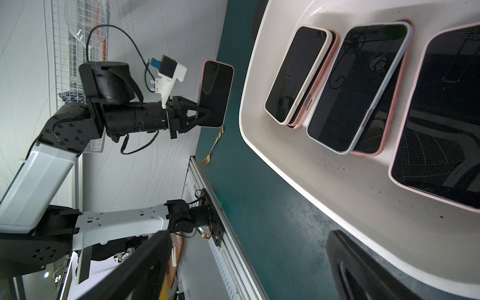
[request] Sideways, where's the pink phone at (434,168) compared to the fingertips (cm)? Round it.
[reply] Estimate: 18 cm right.
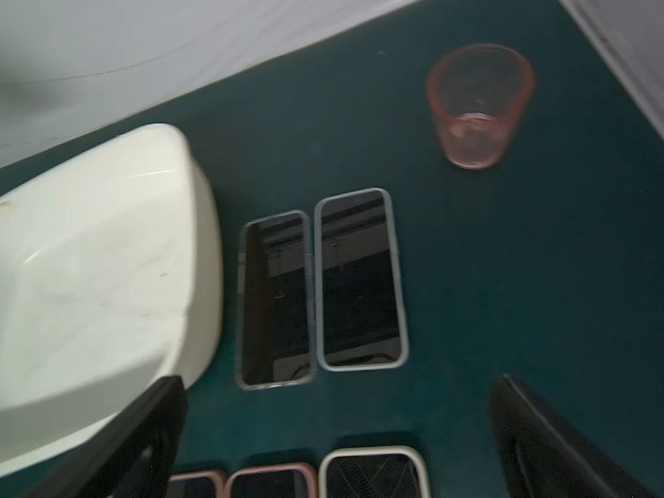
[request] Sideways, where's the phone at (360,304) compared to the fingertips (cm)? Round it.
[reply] Estimate: 3 cm right.
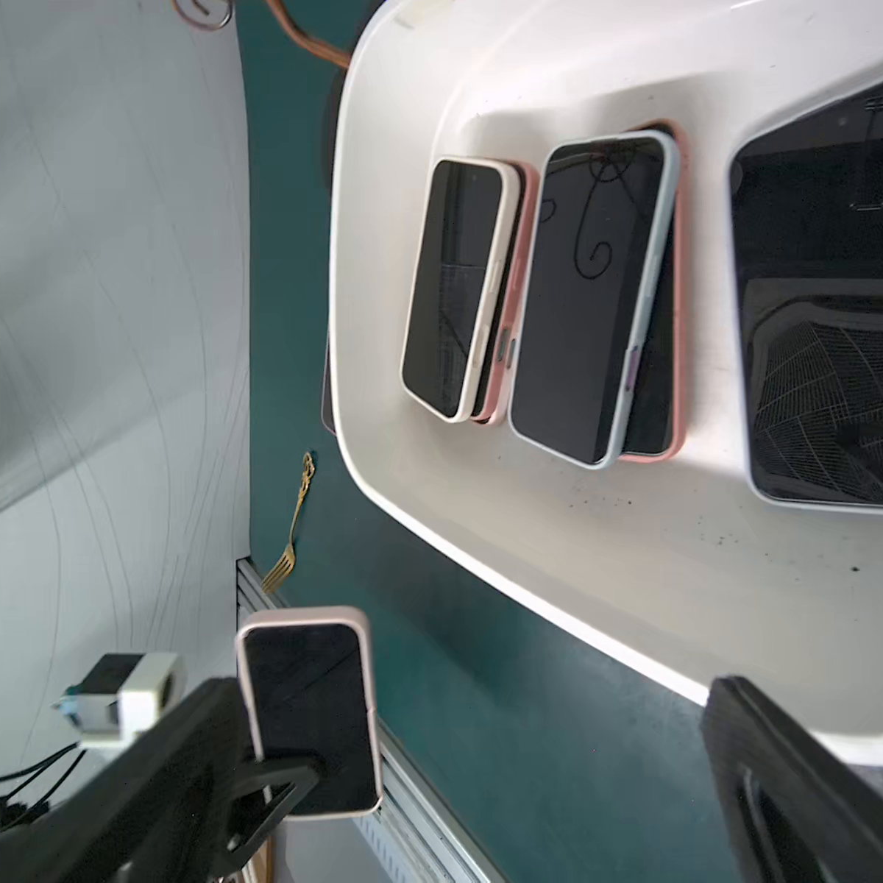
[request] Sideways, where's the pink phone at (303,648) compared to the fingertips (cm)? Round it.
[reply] Estimate: 9 cm left.
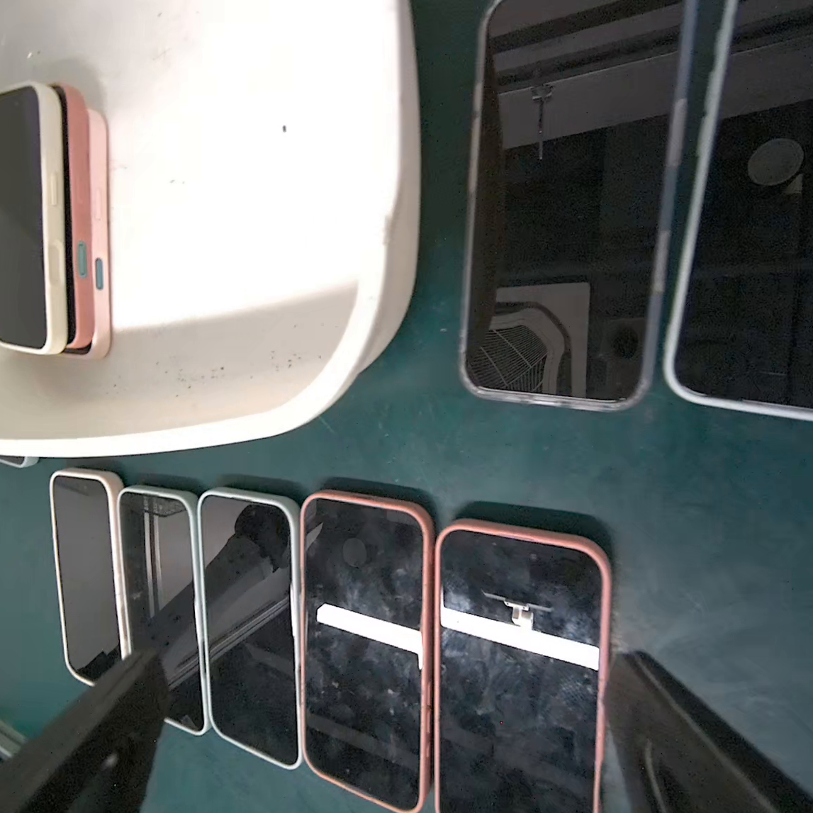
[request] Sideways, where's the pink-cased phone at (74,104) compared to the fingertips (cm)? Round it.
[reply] Estimate: 18 cm left.
